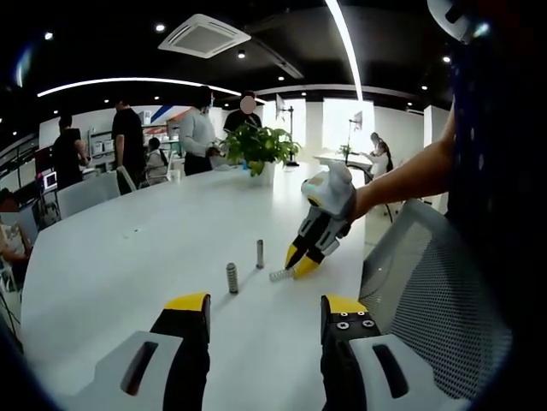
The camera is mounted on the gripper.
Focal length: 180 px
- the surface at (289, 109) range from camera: 214 centimeters
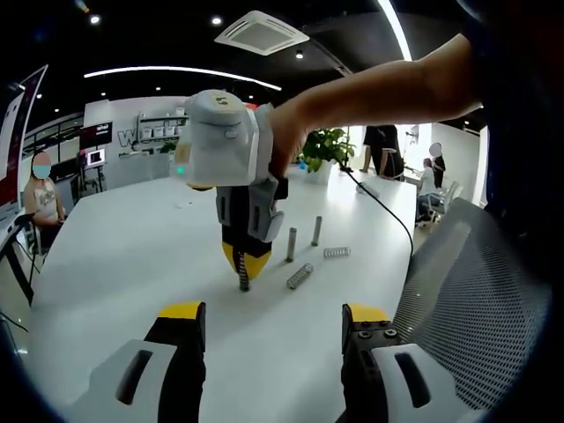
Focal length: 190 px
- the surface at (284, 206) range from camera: 57 centimeters
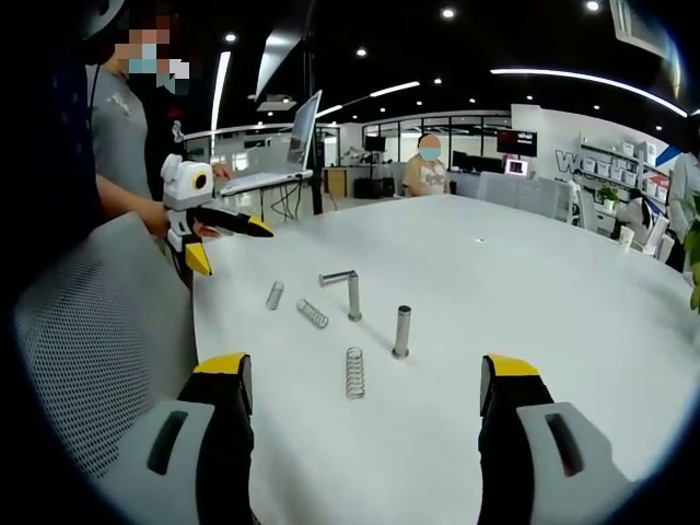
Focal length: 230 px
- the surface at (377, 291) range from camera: 33 centimeters
